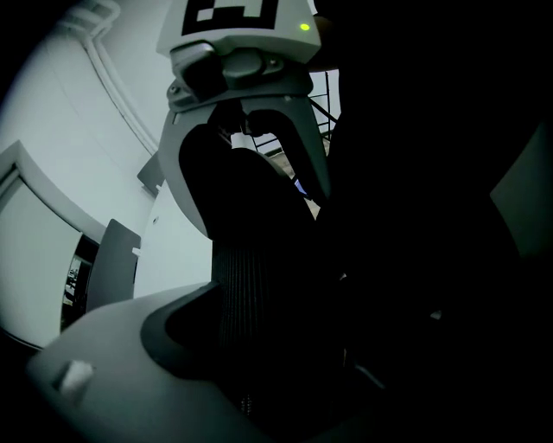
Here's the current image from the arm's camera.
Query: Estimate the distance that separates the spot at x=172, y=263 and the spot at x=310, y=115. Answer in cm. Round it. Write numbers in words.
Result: seventy centimetres
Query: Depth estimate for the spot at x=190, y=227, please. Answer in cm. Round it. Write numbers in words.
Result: fifty-eight centimetres
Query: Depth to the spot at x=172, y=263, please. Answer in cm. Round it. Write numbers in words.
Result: forty-nine centimetres
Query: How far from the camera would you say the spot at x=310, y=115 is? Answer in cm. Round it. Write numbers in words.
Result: ten centimetres
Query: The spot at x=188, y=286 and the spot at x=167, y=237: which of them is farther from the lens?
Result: the spot at x=167, y=237
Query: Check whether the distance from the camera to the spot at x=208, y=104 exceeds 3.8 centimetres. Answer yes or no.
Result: yes
